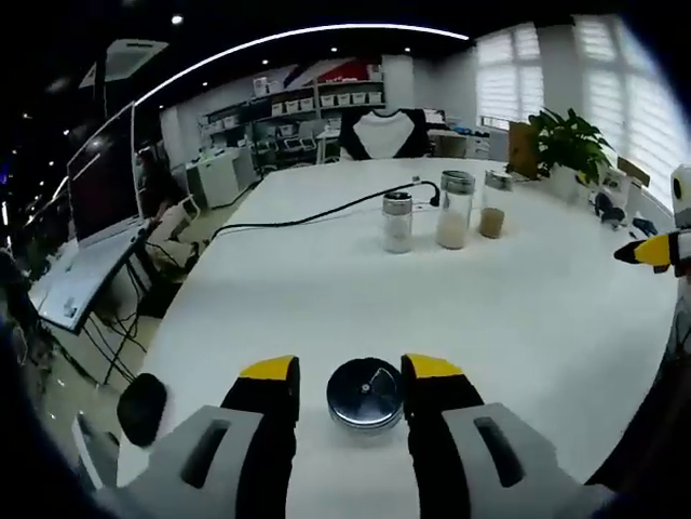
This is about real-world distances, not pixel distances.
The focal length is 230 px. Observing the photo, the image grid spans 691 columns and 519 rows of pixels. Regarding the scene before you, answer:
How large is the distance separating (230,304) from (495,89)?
4.142 metres

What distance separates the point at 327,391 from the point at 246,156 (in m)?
4.075

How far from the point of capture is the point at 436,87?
3769mm

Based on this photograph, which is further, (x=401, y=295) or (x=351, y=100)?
(x=351, y=100)

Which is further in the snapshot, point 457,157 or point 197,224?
point 457,157

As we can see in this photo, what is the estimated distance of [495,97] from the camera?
2393 millimetres

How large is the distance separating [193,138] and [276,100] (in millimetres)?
2176

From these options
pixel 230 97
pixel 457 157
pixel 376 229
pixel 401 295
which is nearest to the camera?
pixel 401 295

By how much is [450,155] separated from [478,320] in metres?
3.459

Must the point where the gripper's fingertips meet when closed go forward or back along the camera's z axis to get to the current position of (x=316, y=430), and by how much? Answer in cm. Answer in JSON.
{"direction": "forward", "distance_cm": 2.7}

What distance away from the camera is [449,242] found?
0.350 metres

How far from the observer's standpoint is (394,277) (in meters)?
0.312

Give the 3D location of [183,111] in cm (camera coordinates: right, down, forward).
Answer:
(-394.2, -337.4, 331.9)

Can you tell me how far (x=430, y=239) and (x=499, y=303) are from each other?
0.570ft

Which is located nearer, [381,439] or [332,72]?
[381,439]

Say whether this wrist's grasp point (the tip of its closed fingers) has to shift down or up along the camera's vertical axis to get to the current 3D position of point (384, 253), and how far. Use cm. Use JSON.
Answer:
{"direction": "up", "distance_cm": 5.7}

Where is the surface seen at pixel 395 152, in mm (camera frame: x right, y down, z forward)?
(212, -518, 1031)

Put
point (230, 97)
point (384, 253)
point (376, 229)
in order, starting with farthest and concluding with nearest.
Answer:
point (230, 97)
point (376, 229)
point (384, 253)

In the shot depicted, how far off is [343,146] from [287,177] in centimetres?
42.4

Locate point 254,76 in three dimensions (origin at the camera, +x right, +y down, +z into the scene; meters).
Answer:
(-2.101, -3.856, 3.345)

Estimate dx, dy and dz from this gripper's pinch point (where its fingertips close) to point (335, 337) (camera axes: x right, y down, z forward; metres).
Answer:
(-0.017, 0.037, 0.112)

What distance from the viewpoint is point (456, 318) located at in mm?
241

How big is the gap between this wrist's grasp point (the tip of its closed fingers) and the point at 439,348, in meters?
0.135

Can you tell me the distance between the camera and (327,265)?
34.5 centimetres

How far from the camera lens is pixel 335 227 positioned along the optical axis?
0.447 meters

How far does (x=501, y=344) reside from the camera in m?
0.200

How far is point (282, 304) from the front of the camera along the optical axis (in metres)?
0.283
